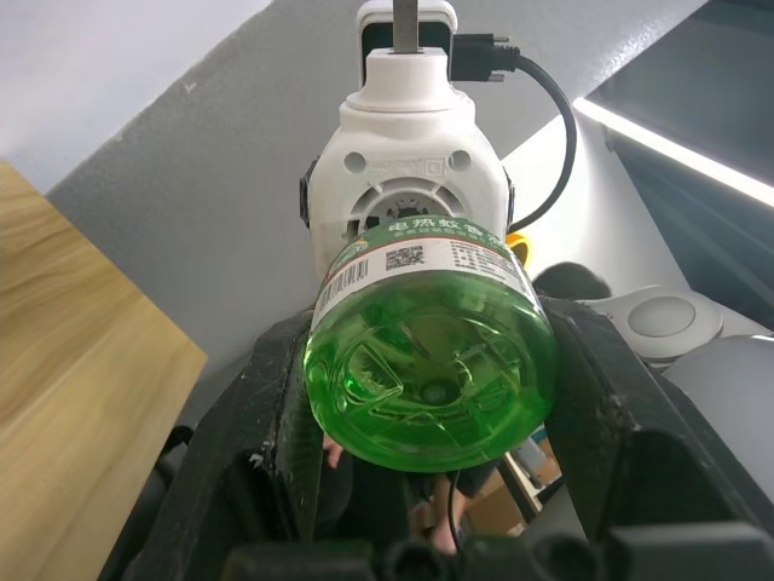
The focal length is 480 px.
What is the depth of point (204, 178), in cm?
65.2
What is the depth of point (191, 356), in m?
0.518
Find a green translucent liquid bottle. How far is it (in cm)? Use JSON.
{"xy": [428, 363], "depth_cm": 8.5}
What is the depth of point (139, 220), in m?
0.658
